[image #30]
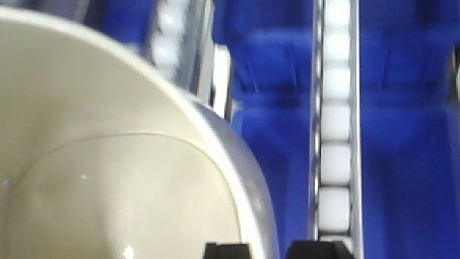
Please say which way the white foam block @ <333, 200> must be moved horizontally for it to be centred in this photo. left
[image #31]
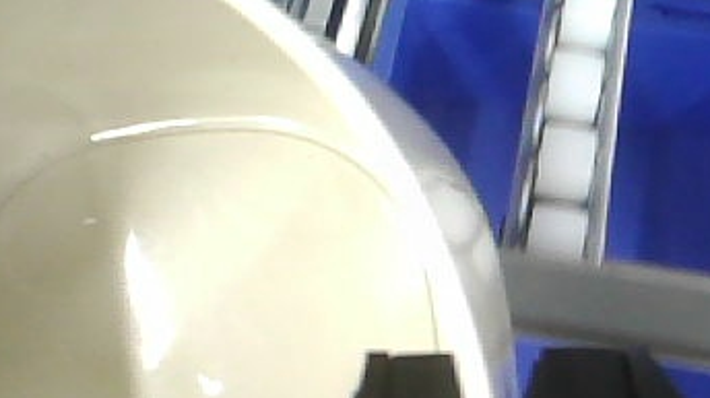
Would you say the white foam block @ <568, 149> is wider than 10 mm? yes
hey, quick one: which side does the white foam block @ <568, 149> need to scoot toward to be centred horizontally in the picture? left
